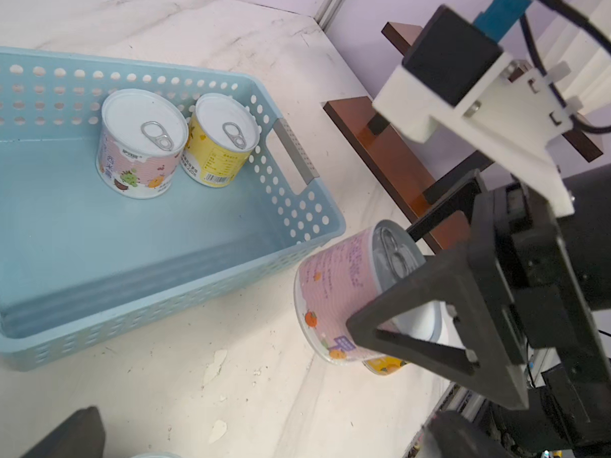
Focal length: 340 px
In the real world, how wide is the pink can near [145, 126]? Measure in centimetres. 7.1 cm
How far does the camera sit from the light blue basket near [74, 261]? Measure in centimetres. 28.1 cm
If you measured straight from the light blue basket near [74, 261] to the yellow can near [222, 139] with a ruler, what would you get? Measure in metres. 0.175 m
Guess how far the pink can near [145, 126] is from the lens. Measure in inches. 12.2 in
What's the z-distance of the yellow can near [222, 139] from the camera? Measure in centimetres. 35.2 cm
